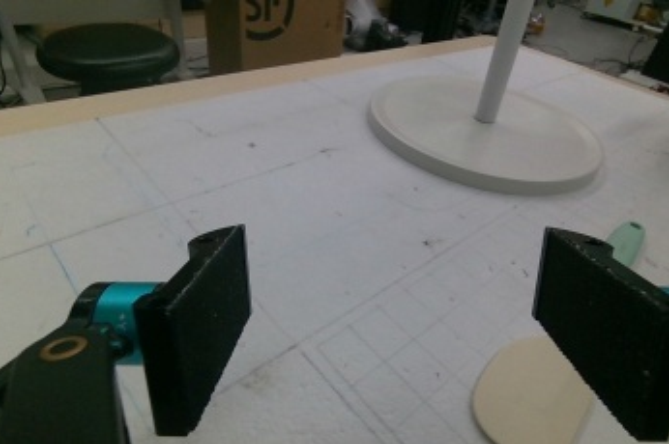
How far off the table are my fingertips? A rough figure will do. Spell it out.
Eight centimetres.

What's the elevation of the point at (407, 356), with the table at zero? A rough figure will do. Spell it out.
Zero centimetres.

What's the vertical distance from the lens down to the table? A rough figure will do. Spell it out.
Sixteen centimetres.

